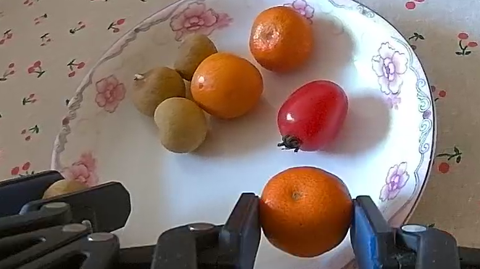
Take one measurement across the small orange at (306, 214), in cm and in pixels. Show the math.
Real size ~ 2.9 cm
Opposite edges: (306, 166), (306, 257)
Apparent size = 257 - 166 = 91 px
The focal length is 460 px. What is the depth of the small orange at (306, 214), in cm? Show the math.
Distance = focal length * real size / apparent size = 460 * 2.9 / 91 = 14.7 cm
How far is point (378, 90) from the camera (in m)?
0.22
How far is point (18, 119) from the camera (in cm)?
27.0
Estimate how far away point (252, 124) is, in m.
0.23
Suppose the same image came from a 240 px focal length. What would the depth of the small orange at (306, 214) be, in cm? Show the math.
Distance = focal length * real size / apparent size = 240 * 2.9 / 91 = 7.6 cm
